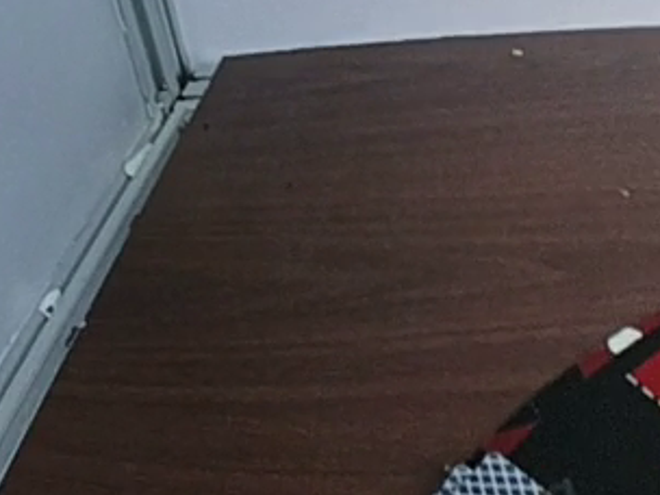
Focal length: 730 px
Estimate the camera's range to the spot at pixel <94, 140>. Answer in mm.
429 mm

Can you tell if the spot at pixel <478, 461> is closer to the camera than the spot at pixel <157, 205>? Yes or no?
yes

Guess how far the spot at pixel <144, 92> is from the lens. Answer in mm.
504 mm

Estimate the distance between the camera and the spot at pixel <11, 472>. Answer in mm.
234 mm

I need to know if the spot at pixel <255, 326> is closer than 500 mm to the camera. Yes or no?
yes

